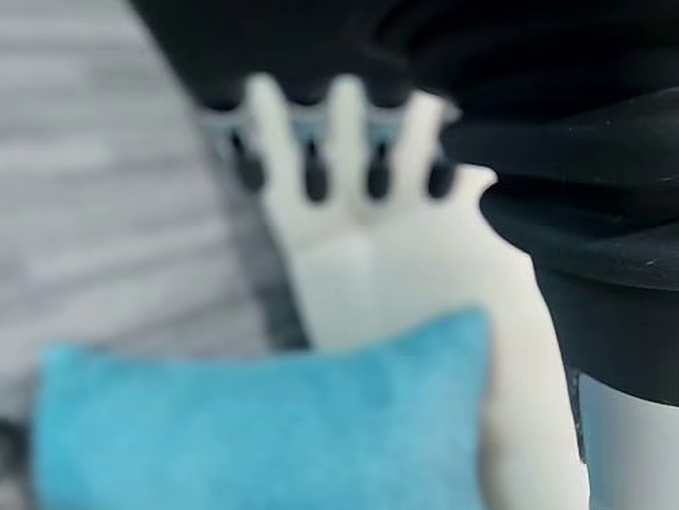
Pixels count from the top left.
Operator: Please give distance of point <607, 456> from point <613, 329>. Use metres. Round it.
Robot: 0.04 metres
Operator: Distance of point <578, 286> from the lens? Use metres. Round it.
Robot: 0.09 metres
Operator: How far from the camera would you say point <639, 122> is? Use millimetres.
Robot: 59 millimetres
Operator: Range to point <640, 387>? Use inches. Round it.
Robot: 3 inches
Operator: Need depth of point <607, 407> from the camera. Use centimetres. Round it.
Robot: 10 centimetres
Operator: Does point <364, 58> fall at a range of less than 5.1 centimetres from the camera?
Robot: No
